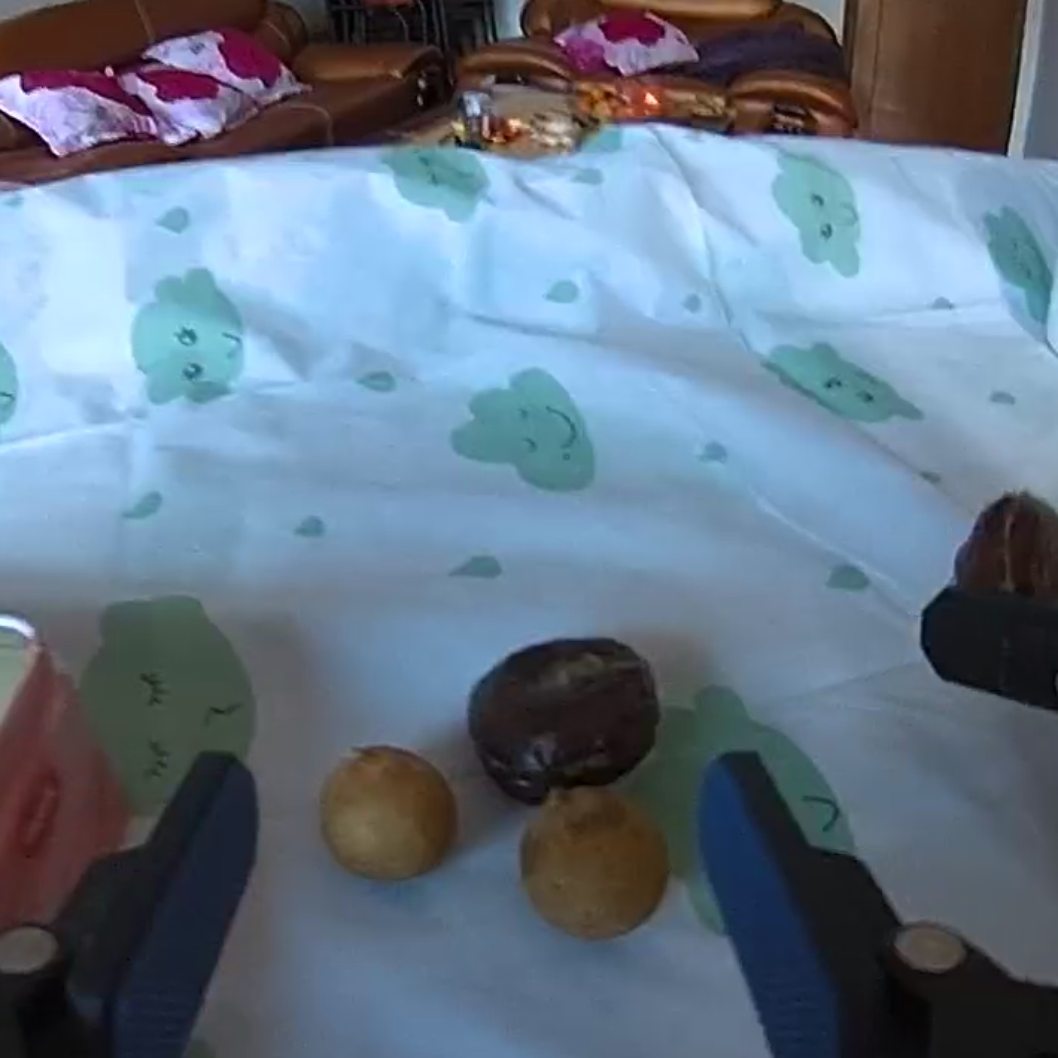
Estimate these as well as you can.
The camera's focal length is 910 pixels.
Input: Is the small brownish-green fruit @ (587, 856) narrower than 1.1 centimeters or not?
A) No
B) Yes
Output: A
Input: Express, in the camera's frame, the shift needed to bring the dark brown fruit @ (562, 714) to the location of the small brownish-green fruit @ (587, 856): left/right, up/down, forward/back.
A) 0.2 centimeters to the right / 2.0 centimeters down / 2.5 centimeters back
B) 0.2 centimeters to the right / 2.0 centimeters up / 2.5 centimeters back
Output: A
